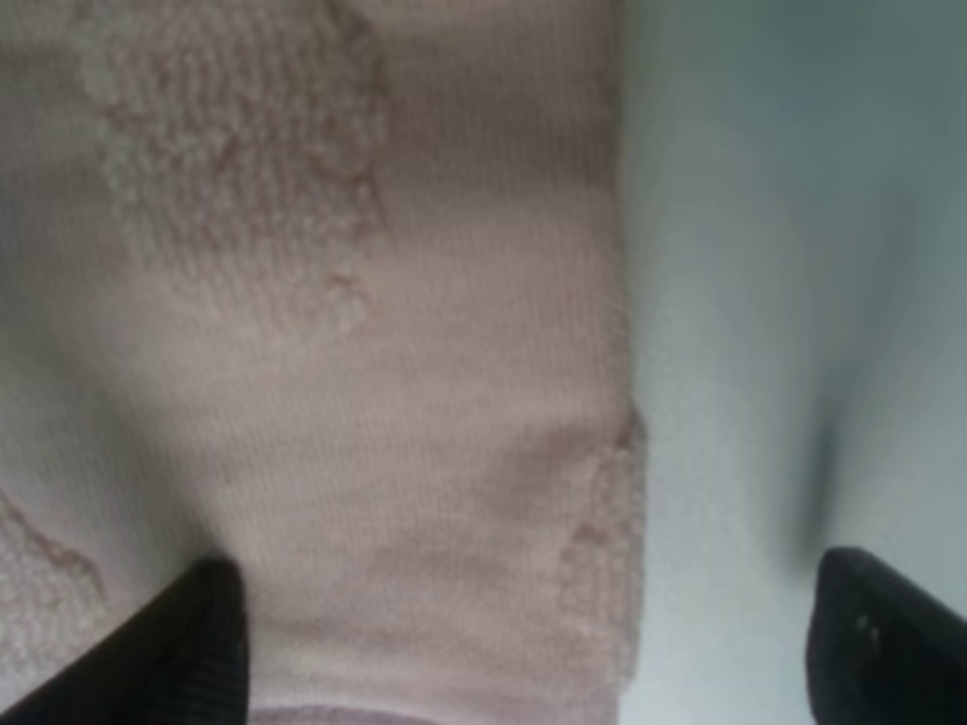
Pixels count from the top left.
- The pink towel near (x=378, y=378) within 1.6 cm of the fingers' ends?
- no
